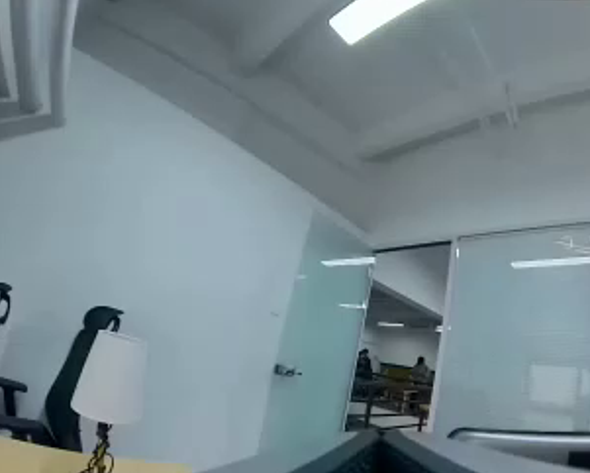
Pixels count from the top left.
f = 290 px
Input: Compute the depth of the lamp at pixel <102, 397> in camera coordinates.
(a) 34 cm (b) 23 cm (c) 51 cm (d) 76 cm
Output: (c)
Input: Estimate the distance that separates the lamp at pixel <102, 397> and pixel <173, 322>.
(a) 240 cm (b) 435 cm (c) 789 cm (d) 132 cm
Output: (d)
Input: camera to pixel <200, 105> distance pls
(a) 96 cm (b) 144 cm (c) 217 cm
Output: (c)
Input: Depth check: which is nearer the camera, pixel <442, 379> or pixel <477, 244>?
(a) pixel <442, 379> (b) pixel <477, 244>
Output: (a)
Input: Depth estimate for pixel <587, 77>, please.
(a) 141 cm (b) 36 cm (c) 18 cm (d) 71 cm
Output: (a)
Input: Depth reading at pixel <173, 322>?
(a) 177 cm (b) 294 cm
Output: (a)
